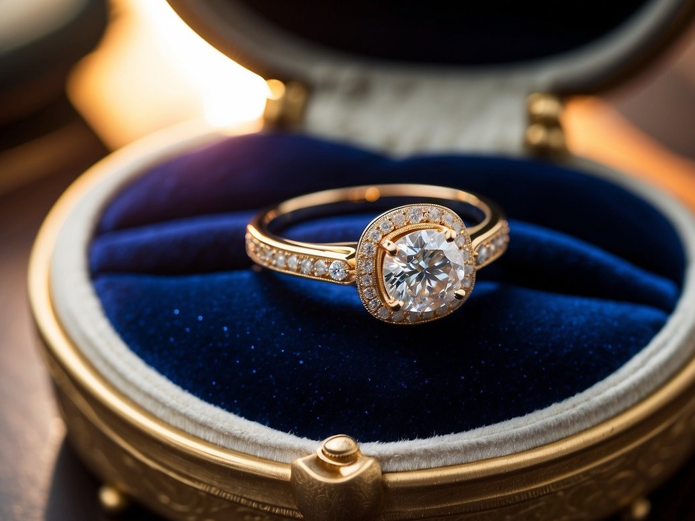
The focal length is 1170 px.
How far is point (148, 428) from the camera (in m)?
0.086
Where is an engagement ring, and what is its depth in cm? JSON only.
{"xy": [391, 248], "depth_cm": 9.0}
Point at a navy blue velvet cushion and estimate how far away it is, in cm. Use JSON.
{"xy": [326, 334], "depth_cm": 9.2}
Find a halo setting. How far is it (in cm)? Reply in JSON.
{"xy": [415, 264], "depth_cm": 9.0}
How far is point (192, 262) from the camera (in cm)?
10.6
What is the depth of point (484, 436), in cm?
8.4
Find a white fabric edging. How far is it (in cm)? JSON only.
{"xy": [393, 456], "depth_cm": 8.2}
